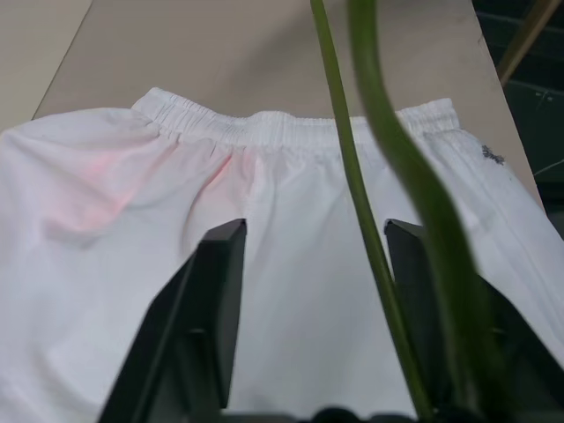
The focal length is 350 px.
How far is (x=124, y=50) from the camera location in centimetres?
31.3

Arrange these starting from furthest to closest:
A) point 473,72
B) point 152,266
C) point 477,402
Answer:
point 473,72 > point 152,266 > point 477,402

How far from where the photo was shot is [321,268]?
0.198 m

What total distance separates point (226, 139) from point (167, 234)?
0.075 m

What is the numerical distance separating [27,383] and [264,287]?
12.8cm

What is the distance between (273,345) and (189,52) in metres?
0.260

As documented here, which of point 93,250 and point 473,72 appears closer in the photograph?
point 93,250

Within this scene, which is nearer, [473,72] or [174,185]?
[174,185]

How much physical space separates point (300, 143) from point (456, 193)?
101 millimetres

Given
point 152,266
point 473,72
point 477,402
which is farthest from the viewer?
point 473,72

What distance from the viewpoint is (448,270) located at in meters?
0.084

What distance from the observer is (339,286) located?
19.4cm

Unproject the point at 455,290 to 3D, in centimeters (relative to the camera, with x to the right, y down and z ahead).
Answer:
(4.1, 1.9, 8.1)

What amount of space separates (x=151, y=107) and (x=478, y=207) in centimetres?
22.6

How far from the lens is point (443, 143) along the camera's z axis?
0.741 ft

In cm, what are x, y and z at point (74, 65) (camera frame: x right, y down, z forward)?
(-18.3, -13.0, 30.5)

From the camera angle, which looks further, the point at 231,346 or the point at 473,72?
the point at 473,72

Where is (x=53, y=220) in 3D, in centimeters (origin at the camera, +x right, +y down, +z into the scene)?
(-14.2, 0.6, 21.5)

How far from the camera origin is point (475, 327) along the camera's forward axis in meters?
0.074

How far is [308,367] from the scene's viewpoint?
17.4 cm

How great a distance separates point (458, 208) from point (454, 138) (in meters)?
0.052

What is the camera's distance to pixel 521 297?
0.182m

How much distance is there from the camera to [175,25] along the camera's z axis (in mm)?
329
